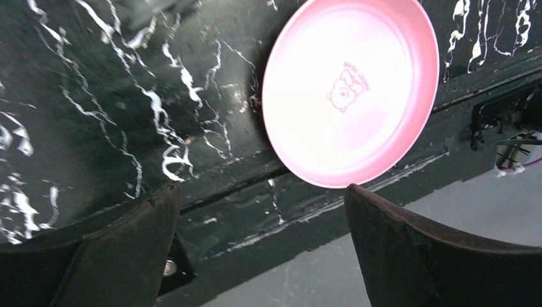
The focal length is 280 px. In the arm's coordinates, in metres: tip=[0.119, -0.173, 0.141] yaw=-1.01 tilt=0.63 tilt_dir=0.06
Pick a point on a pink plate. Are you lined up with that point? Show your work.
Pink plate: at (351, 80)
Going straight down, the gripper lands at: (219, 132)
Error right in the picture ~ 0.139 m
Error up in the picture ~ 0.046 m
Picture right, in the arm's axes = (cos(yaw), sin(yaw)) = (cos(-1.01), sin(-1.01)) = (0.532, -0.847)
Picture up, in the arm's axes = (-sin(yaw), cos(yaw)) = (0.847, 0.532)
Move = error right * picture right + error up * picture up = 0.139 * (0.532, -0.847) + 0.046 * (0.847, 0.532) = (0.113, -0.093) m
Target = tip + move = (0.119, -0.173) + (0.113, -0.093) = (0.232, -0.266) m
Length of the move = sqrt(0.113**2 + (-0.093)**2) = 0.146 m
Lined up (within 0.02 m)? 0.146 >= 0.02, so no
